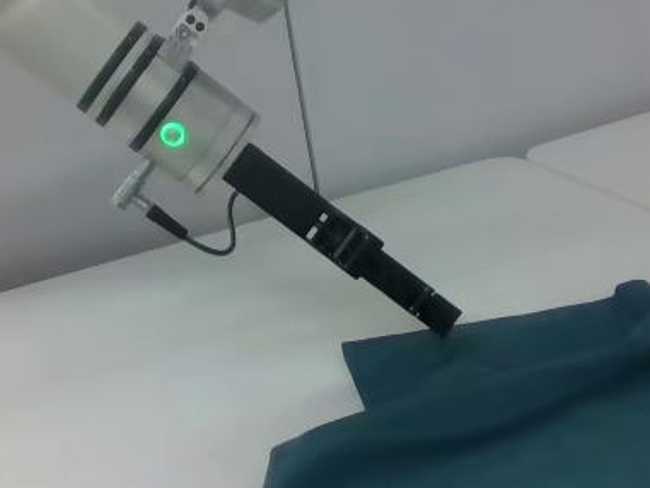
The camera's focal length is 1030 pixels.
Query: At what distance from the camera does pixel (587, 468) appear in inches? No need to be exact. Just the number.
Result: 18
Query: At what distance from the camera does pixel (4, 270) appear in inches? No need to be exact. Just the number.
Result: 32
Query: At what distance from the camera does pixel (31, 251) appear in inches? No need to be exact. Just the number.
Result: 32
